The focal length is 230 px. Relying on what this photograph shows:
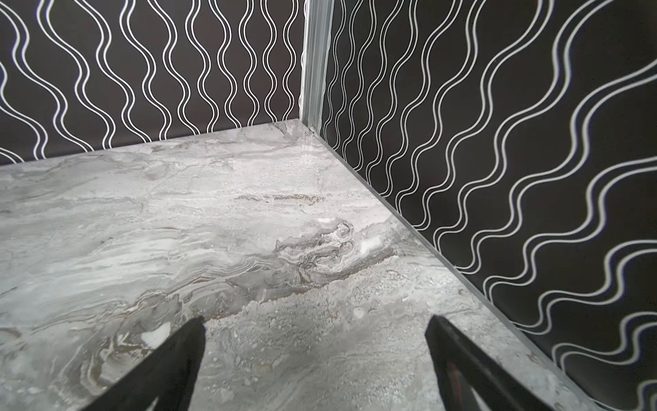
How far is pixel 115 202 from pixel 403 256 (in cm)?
36.4

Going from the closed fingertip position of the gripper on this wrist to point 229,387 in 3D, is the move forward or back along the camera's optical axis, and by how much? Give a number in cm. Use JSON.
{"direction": "forward", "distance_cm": 8.2}

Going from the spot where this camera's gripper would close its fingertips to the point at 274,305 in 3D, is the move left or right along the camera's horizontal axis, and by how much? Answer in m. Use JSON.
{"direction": "left", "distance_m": 0.040}

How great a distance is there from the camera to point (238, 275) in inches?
9.45

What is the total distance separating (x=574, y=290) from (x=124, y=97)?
62.0 centimetres

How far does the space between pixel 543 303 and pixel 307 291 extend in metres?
0.25

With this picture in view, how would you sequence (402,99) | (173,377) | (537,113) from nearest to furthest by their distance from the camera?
(173,377)
(537,113)
(402,99)

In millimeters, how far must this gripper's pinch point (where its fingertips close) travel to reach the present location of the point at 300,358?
126

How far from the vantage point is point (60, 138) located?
356 mm

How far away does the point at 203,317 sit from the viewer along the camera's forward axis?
0.21 meters

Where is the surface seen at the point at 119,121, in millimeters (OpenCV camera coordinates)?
(-327, -122, 381)

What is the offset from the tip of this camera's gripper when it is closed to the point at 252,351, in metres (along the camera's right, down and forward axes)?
(-0.053, 0.070, 0.100)

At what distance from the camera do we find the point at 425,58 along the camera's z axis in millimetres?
292

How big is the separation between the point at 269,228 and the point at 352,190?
0.14 metres

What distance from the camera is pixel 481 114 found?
252mm

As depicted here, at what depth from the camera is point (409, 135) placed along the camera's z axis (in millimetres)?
342

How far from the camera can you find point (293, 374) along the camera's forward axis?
0.19 metres

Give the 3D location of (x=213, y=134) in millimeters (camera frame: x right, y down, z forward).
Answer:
(-192, -114, 428)

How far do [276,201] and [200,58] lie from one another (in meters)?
0.28

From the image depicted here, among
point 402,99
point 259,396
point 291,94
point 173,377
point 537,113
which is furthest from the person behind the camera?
point 291,94

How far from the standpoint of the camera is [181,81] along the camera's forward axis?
39.5 centimetres

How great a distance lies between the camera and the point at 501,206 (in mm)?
256

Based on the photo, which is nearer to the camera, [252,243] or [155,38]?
[252,243]

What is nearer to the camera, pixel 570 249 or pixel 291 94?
pixel 570 249

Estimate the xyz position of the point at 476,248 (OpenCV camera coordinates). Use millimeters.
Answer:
(205, 58, 294)

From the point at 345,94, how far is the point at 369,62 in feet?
0.27

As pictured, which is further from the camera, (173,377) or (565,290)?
(565,290)
